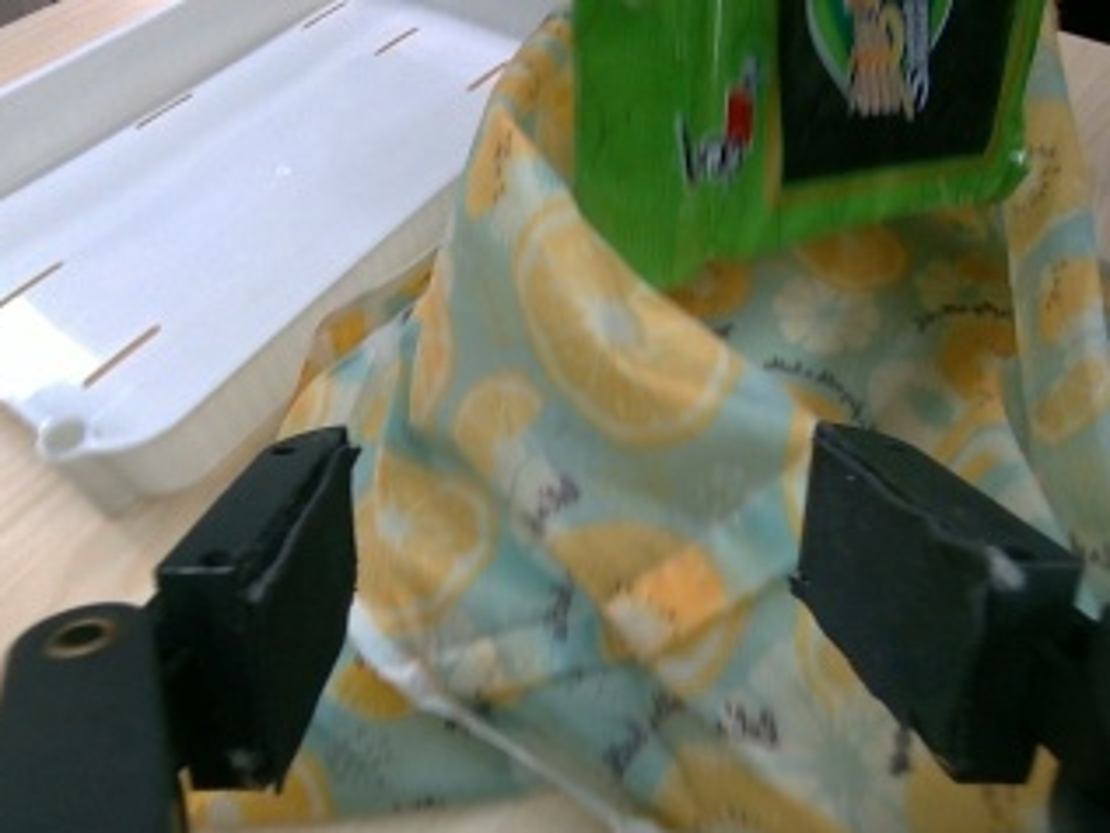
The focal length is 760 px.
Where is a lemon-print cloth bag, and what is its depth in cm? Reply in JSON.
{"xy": [590, 656], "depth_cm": 16.3}
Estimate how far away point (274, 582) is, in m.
0.071
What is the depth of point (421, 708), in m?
0.187
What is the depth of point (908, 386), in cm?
26.8
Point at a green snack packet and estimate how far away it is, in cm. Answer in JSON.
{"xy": [793, 120], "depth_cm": 20.2}
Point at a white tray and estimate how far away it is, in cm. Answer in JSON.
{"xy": [110, 236], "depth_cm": 32.9}
